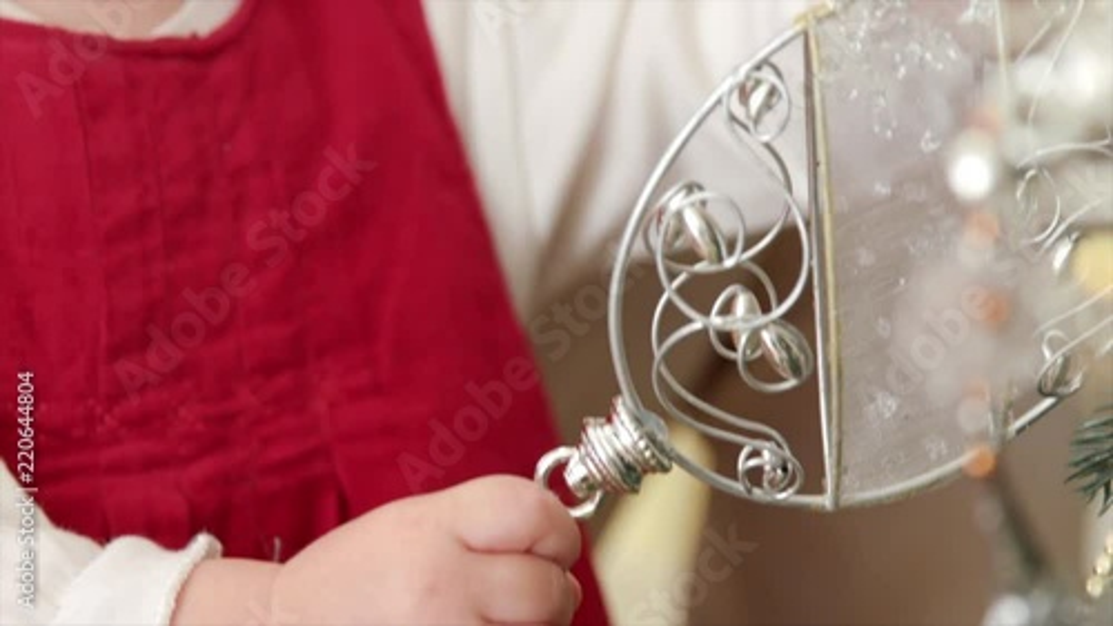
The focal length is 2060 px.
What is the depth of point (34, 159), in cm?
57.3
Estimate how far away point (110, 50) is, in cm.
57.6
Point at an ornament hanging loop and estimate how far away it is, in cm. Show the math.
Location: (608, 457)
Edge pixels: (544, 486), (664, 428)
Size in the image = sqrt((664 - 544)^2 + (486 - 428)^2) = 133 px
True size ≈ 3.0 cm
Depth = focal length * true size / size in the image = 2060 * 3.0 / 133 = 46.5 cm
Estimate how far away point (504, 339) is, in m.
0.64
